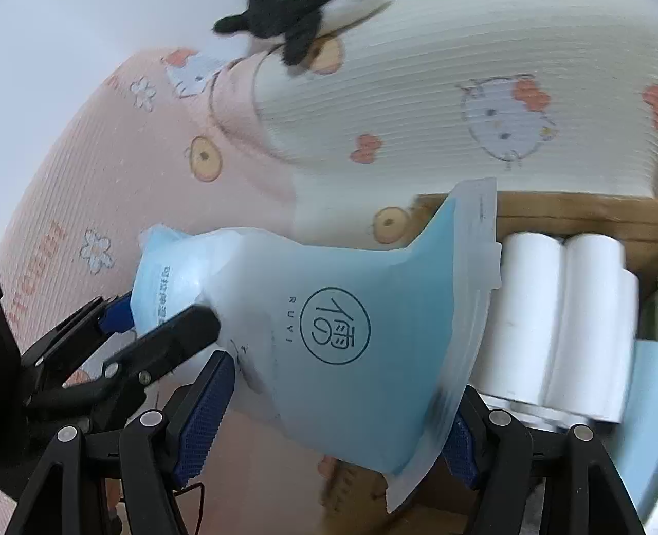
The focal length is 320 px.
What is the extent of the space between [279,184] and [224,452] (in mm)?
421

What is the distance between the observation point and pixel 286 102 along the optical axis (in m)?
0.34

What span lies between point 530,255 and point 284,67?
31.5 cm

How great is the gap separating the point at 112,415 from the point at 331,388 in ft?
0.24

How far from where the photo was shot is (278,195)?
486 mm

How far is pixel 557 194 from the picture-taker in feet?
0.45

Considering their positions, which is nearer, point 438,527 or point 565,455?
point 565,455

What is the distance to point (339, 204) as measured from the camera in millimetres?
478

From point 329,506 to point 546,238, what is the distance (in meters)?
0.19

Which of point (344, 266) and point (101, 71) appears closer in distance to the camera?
point (344, 266)

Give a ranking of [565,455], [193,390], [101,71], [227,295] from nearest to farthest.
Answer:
[565,455], [193,390], [227,295], [101,71]

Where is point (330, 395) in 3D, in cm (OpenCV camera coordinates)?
(0.1, 4.1, 9.5)

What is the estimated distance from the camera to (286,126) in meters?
0.38

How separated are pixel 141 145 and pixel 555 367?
20.51 inches

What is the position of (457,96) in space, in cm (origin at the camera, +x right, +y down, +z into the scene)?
(13.2, -17.5, 27.1)

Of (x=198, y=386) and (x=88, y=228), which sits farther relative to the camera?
(x=88, y=228)

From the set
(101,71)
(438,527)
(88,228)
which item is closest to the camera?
(438,527)

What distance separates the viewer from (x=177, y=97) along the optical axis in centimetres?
37.8

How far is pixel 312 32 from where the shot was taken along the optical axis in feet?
0.78

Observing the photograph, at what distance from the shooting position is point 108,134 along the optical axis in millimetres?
342

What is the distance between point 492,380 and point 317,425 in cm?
9.8

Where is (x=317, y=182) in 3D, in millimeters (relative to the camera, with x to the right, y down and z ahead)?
(-17, -129, 469)

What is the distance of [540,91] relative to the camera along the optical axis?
22.2cm
